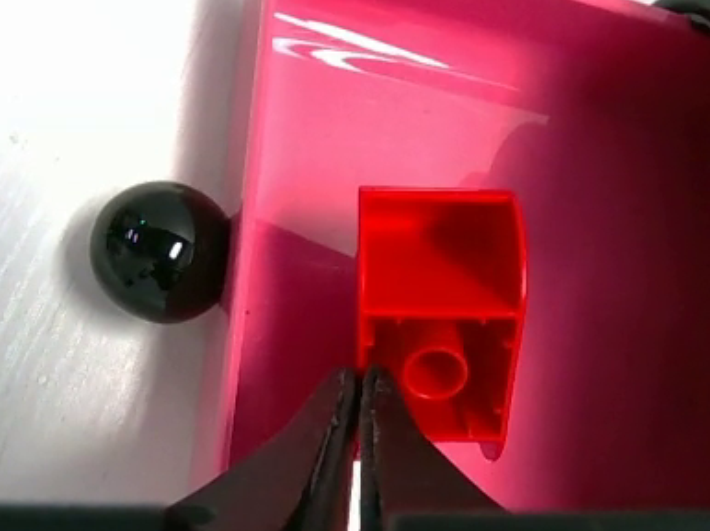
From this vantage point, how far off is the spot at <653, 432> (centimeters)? 20.6 centimetres.
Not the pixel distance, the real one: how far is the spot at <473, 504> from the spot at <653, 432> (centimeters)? 14.9 centimetres.
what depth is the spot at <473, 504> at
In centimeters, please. 7.9 centimetres.
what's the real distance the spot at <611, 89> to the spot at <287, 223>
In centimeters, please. 11.0 centimetres.
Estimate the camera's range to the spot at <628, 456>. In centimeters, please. 20.2 centimetres.
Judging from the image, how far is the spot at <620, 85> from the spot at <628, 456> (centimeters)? 11.1 centimetres.
